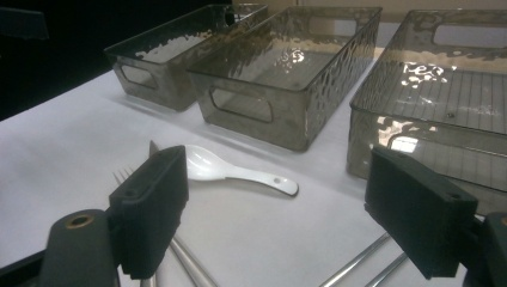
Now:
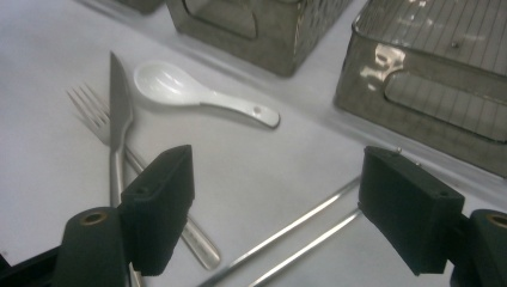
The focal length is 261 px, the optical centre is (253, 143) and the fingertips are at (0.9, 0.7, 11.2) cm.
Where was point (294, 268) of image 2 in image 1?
out of view
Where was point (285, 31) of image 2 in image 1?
[295, 114]
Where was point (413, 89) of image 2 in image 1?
[418, 151]
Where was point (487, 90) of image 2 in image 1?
[479, 144]
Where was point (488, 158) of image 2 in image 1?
out of view
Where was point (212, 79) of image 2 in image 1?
[235, 157]
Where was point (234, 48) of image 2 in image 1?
[254, 131]
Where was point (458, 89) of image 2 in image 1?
[453, 146]
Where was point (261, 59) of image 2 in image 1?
[277, 138]
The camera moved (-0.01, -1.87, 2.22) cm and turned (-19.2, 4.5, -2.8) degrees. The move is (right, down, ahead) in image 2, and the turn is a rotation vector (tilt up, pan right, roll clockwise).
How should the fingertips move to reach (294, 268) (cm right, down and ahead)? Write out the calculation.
Same point in image 1: out of view, so can't triangulate
Depth by eye ≈ 16.6 cm
Right of the camera = (x - centre x) · depth / focal length = (294 - 253) · 16.6 / 261 = 2.6 cm
Down from the camera = (y - centre y) · depth / focal length = (268 - 143) · 16.6 / 261 = 8.0 cm
From the fingertips = (right, down, depth) - fingertips = (2.6, 8.0, 16.6) - (0.9, 0.7, 11.2) = (1.7, 7.3, 5.4) cm
Would closing now pinch that exact spot? no
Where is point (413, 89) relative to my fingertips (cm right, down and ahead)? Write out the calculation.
Same point in image 1: (418, 151)
Lens distortion: small, but the point shifts too little to triangulate reliably
Depth by eye ≈ 18.9 cm
Right of the camera = (x - centre x) · depth / focal length = (413 - 253) · 18.9 / 261 = 11.6 cm
Down from the camera = (y - centre y) · depth / focal length = (89 - 143) · 18.9 / 261 = -3.9 cm
From the fingertips = (right, down, depth) - fingertips = (11.6, -3.9, 18.9) - (0.9, 0.7, 11.2) = (10.7, -4.6, 7.7) cm
Would closing now pinch that exact spot? no
